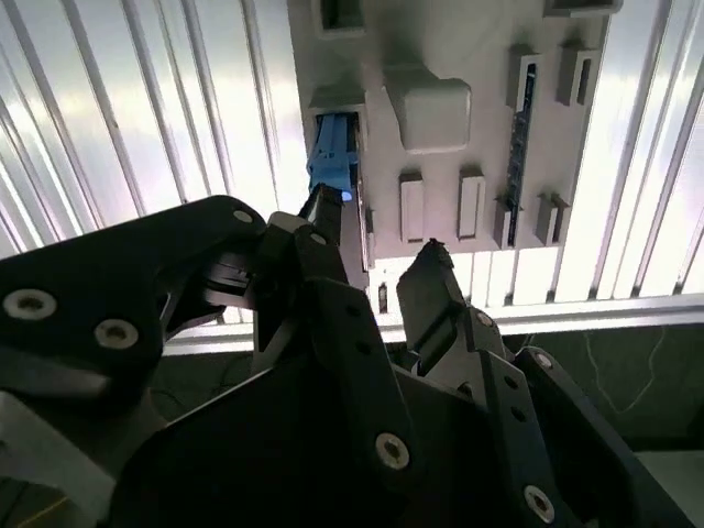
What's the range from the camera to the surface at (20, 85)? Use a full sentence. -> In camera coordinates, the surface at (20, 85) has a depth of 12.5 in.
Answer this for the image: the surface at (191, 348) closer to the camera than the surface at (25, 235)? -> nope
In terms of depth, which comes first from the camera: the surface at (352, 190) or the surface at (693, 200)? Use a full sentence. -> Of the surface at (352, 190) and the surface at (693, 200), the shallower in depth is the surface at (352, 190).
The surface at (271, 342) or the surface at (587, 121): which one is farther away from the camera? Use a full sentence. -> Comparing the surface at (587, 121) and the surface at (271, 342), the more distant object is the surface at (587, 121).
